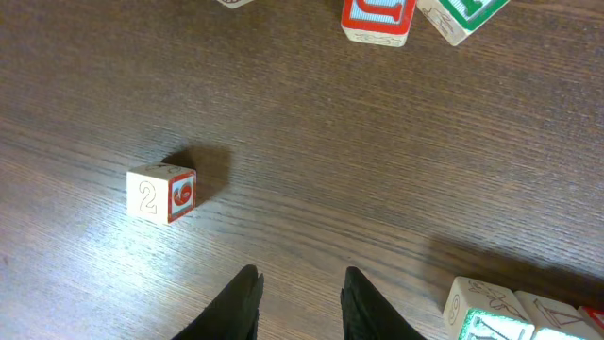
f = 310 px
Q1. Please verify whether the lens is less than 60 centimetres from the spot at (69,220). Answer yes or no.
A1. yes

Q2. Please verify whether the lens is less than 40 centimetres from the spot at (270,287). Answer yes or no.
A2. yes

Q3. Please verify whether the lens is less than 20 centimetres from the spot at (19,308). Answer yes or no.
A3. no

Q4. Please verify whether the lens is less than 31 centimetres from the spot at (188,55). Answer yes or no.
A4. yes

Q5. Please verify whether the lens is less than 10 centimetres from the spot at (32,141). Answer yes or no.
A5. no

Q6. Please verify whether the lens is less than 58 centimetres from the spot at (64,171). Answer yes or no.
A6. yes

